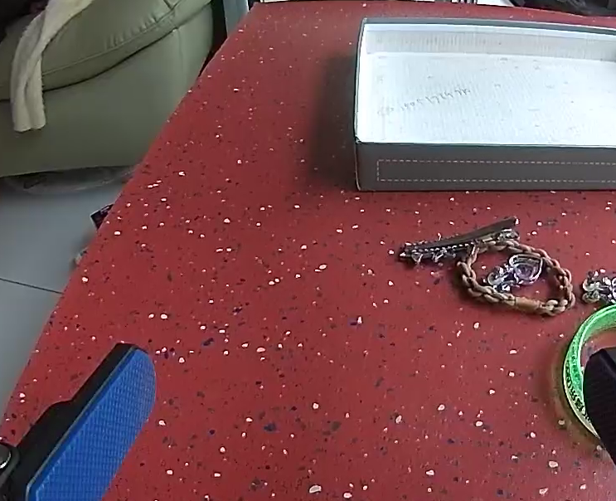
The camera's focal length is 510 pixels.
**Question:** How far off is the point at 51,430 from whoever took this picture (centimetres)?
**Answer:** 8.0 centimetres

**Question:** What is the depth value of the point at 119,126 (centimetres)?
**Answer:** 104.6 centimetres

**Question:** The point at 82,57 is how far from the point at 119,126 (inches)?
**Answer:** 7.1 inches

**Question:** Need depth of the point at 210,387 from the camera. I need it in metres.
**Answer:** 0.226 metres

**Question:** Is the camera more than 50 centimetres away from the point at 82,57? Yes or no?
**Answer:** yes

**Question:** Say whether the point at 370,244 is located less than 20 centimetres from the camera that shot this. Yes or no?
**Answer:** no

